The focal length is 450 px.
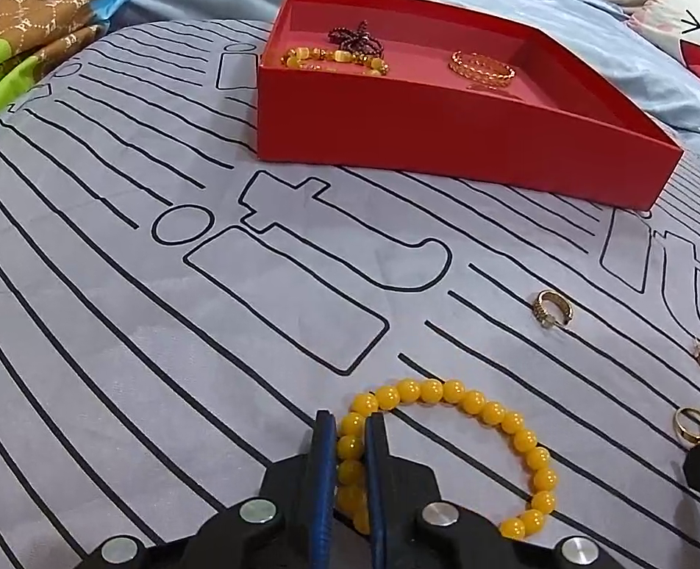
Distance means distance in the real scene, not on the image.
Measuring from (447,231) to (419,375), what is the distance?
0.07 m

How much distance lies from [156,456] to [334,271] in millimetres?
91

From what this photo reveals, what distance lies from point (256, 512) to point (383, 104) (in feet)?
0.57

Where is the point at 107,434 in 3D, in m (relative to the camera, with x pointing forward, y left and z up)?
(0.113, 0.071, -0.043)

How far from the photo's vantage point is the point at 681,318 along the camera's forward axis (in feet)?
0.61

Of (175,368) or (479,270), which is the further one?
(479,270)

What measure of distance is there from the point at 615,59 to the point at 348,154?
0.52 m

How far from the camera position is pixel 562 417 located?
0.14 m

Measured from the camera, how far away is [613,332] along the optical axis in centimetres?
17.0

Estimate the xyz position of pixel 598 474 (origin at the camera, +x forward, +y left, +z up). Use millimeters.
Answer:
(126, -84, -63)

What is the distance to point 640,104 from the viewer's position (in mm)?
511

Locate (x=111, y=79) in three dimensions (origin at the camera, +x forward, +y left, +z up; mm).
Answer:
(267, 169, 149)

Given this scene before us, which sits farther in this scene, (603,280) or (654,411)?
(603,280)

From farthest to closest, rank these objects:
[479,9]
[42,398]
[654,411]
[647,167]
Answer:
[479,9], [647,167], [654,411], [42,398]

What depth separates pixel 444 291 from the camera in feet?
0.56

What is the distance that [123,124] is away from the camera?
0.22 m

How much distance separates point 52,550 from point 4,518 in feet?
0.06

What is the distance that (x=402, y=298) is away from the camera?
16.5 centimetres

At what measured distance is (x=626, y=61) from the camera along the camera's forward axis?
1.631 feet

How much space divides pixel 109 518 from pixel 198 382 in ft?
0.16

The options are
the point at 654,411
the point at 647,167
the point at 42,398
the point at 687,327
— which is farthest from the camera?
the point at 647,167

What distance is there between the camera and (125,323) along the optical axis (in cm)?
13.9
